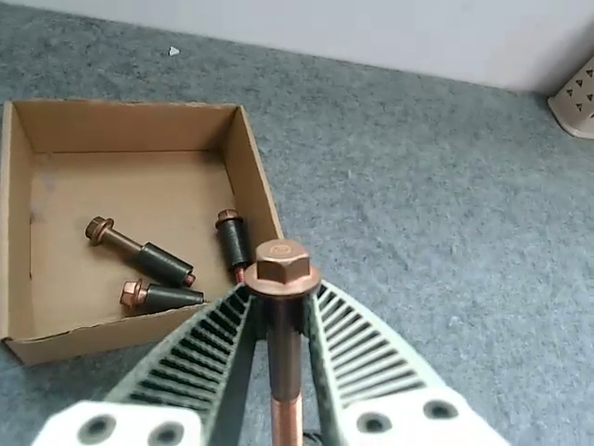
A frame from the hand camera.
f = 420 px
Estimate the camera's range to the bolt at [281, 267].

0.110 meters

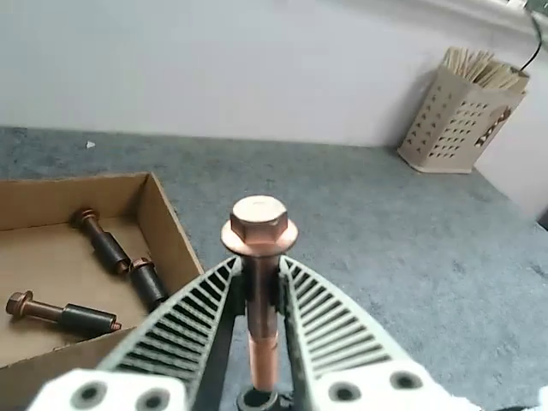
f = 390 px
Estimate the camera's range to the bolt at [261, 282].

0.113 meters

